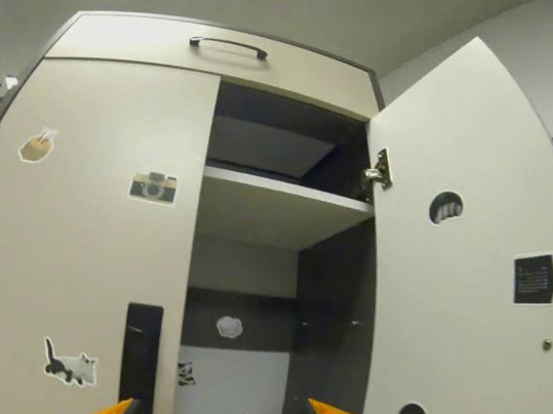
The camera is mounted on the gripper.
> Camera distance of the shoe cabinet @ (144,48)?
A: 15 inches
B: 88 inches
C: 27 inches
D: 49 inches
A
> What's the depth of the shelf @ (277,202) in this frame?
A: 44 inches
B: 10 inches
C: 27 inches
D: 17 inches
D
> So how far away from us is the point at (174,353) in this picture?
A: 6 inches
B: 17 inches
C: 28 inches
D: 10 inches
D
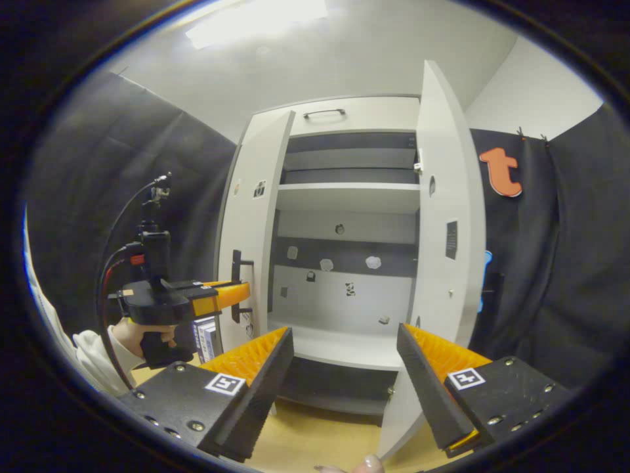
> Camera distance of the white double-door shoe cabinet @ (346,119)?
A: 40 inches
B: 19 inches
B
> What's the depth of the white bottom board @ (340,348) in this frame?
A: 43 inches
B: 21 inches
B
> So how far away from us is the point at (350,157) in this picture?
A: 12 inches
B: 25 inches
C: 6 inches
B
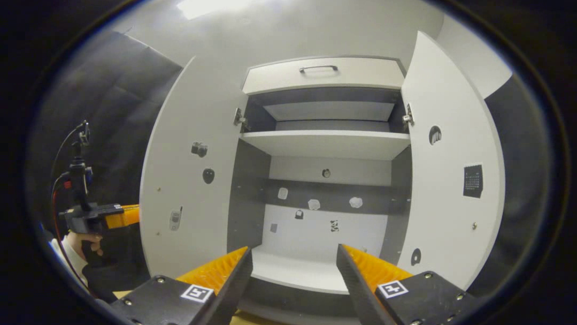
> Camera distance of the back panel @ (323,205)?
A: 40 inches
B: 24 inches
B
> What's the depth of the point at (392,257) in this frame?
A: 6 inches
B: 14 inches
B
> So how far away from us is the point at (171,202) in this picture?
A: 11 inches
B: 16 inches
A
